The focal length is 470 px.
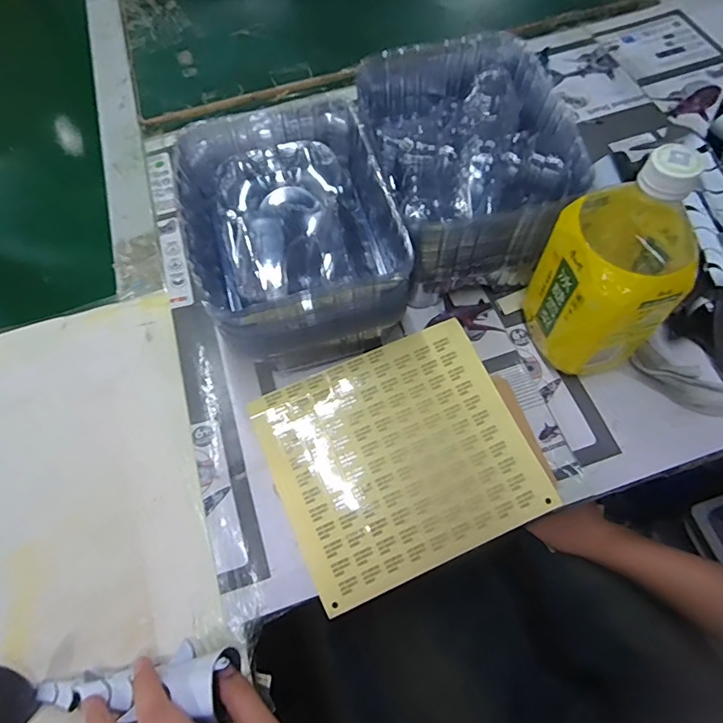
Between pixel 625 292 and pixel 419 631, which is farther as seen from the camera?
pixel 419 631

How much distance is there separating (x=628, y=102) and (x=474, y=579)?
59.6 cm

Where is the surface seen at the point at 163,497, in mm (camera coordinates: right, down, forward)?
(-169, 116, 404)

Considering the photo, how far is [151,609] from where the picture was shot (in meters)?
0.370

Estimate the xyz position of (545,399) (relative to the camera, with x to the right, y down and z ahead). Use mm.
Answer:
(168, 35, 433)

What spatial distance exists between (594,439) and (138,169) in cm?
58.2

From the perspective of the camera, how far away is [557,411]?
428 millimetres

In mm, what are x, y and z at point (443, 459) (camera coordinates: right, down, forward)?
(69, 83, 402)

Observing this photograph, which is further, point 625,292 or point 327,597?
point 327,597

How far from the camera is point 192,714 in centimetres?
29.5

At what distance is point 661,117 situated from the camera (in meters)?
0.580

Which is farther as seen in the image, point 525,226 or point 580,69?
point 580,69

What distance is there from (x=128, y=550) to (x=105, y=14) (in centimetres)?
77.4

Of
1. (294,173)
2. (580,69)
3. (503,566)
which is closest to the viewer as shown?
(294,173)

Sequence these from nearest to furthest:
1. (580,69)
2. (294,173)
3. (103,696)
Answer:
(103,696)
(294,173)
(580,69)

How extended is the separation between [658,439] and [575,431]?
71 mm

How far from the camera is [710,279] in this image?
1.331 feet

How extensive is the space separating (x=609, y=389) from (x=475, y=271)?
0.164m

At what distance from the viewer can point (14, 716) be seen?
0.348m

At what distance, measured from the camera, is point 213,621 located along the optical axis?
1.189 ft

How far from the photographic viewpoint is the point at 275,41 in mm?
675

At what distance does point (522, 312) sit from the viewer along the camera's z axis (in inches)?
18.36

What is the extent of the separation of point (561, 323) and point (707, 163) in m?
0.203
